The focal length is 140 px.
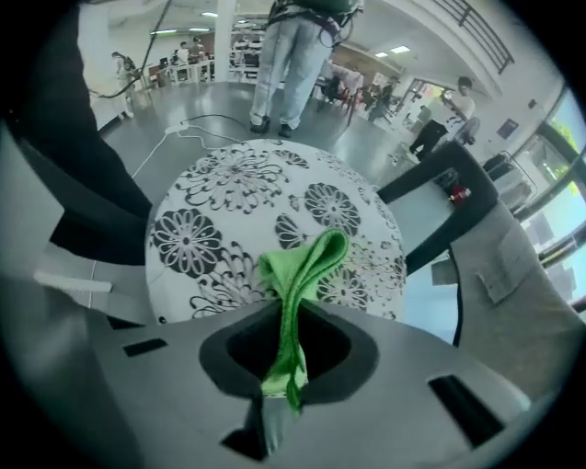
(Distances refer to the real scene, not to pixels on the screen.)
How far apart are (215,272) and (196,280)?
0.95 inches

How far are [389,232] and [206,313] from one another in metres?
0.294

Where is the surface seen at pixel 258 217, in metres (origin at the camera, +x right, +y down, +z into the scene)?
(-0.044, -0.022, 0.174)

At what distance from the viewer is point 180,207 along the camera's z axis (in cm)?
14.5

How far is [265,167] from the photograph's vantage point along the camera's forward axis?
0.664 ft

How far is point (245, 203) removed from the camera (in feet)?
0.574

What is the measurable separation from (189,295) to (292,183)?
0.201 m

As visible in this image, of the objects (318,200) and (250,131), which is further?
(250,131)

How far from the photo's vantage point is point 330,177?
0.227m

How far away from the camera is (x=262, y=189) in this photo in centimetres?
18.9

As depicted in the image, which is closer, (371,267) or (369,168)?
(371,267)

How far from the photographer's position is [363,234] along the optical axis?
0.667 ft

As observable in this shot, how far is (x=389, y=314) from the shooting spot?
0.518 ft

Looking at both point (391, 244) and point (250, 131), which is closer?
point (391, 244)

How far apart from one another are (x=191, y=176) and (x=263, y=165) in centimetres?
10.7

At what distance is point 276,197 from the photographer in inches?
7.52

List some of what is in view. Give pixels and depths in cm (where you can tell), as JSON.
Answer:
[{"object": "seat", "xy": [219, 201], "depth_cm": 16.5}, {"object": "cloth", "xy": [306, 267]}]

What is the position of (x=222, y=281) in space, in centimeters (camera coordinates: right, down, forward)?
(-7.8, 5.3, 14.0)
